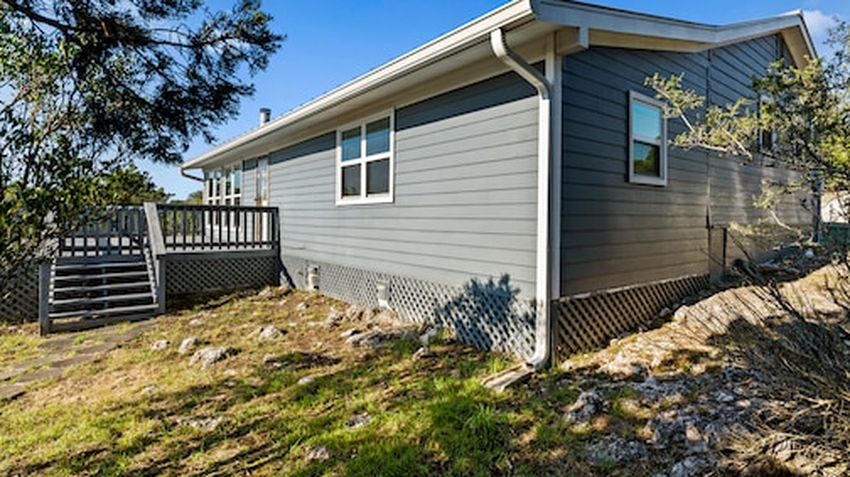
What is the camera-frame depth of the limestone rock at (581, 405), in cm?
339.1
